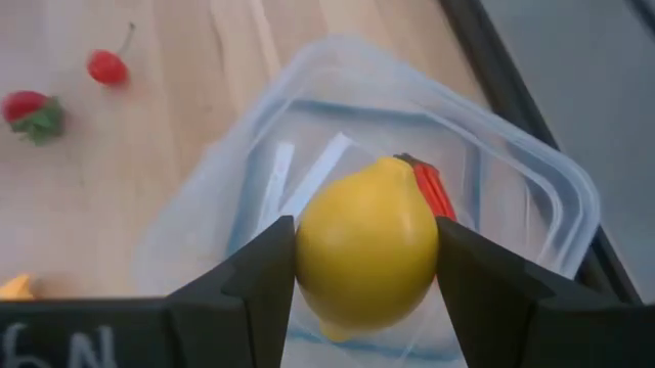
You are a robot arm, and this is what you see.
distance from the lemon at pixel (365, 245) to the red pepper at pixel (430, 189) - 5.1 in
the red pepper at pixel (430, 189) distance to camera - 7.9 in
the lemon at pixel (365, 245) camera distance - 3.3 in
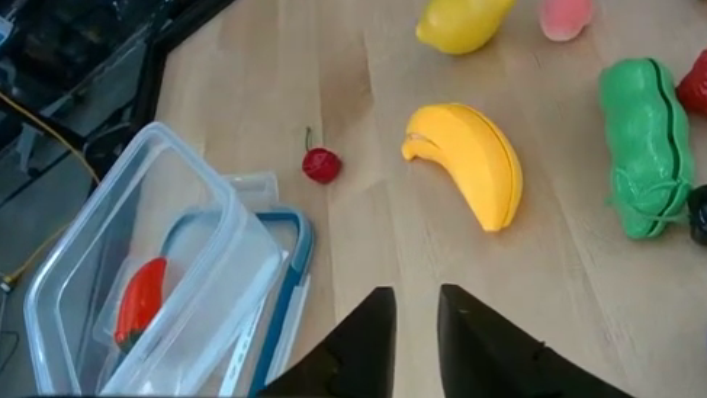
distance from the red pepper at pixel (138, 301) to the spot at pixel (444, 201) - 9.3 in
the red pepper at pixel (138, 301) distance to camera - 13.7 in
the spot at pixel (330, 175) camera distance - 13.0 in
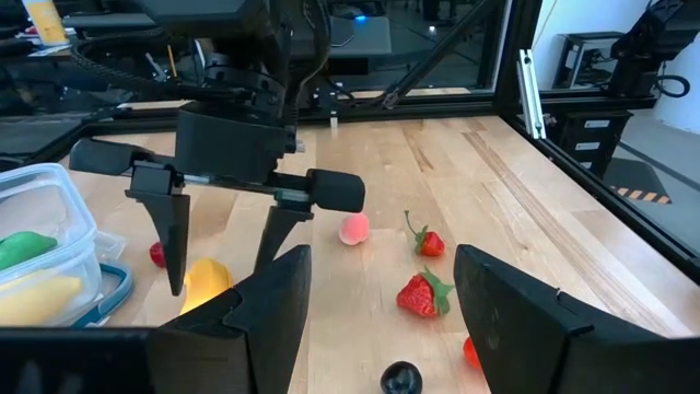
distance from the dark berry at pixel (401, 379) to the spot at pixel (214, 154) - 6.7 in
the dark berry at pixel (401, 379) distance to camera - 8.5 in
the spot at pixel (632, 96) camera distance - 25.1 in
